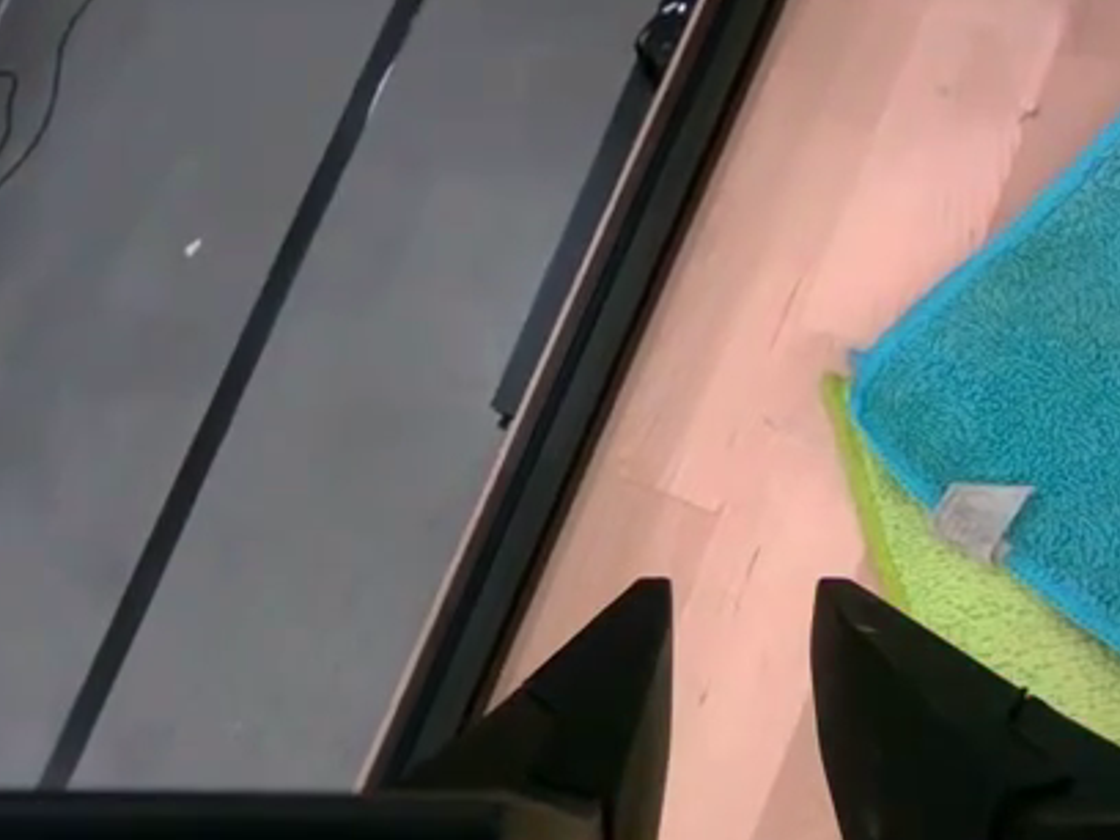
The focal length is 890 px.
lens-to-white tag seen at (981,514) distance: 24.1 cm
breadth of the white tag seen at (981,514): 1.9 cm
